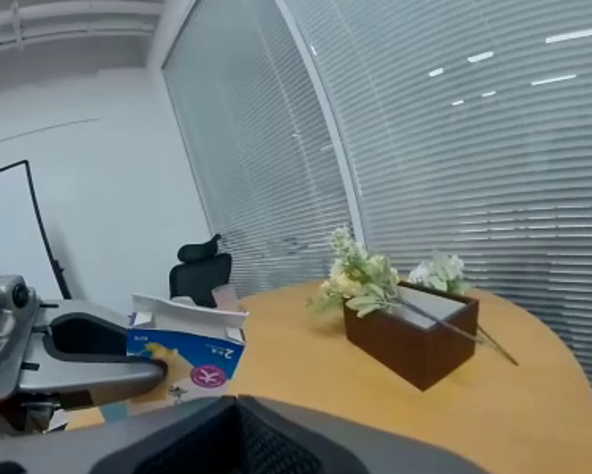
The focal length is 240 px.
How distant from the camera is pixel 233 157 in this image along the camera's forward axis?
1247 millimetres

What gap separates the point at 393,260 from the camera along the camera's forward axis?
32.15 inches

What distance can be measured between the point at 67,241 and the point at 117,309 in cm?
57.3

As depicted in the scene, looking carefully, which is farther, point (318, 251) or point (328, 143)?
point (318, 251)

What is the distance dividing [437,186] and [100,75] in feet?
7.304

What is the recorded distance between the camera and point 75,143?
3.816 ft

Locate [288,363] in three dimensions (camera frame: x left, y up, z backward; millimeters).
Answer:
(5, -236, -414)

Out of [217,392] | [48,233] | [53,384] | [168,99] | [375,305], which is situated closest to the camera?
[53,384]

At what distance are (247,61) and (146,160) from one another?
0.960 meters

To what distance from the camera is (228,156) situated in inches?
49.97

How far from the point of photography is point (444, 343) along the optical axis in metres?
0.292

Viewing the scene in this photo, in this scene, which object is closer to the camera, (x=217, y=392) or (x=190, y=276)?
(x=217, y=392)

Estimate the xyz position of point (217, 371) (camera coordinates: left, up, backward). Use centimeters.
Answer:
(5.7, -10.4, -15.9)

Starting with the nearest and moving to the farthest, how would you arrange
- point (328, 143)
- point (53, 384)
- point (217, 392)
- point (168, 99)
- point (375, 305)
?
point (53, 384), point (217, 392), point (375, 305), point (328, 143), point (168, 99)

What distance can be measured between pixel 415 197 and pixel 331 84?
462mm

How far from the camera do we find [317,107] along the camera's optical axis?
2.851ft

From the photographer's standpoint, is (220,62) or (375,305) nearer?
(375,305)

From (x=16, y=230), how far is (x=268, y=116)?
1357mm

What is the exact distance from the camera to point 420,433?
0.219 m

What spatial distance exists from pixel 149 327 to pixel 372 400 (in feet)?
1.018

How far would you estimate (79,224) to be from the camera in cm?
114.5

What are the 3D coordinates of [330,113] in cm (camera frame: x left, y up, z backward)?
(-12.8, 42.3, -81.9)

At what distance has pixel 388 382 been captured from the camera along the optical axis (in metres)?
0.319
